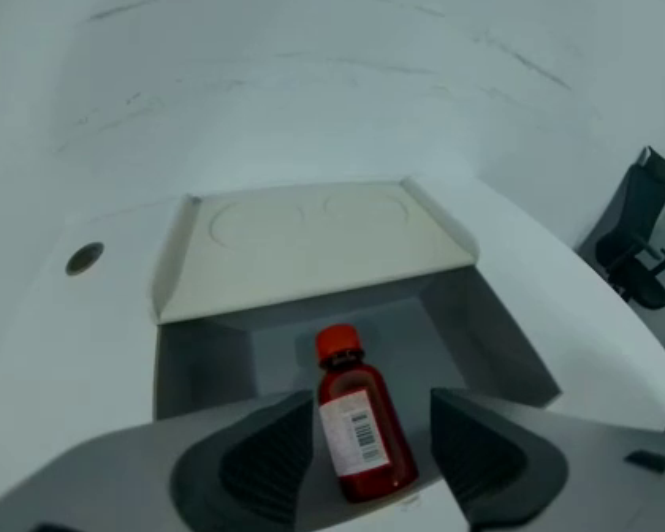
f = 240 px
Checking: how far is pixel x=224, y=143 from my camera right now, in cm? 32.9 centimetres
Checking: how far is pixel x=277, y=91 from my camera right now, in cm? 30.1 centimetres
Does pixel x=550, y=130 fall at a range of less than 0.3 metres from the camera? no
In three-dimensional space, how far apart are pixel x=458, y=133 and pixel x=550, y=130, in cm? 36.2 centimetres
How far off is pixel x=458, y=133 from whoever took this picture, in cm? 41.7 centimetres
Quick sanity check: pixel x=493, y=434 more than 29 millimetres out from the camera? yes
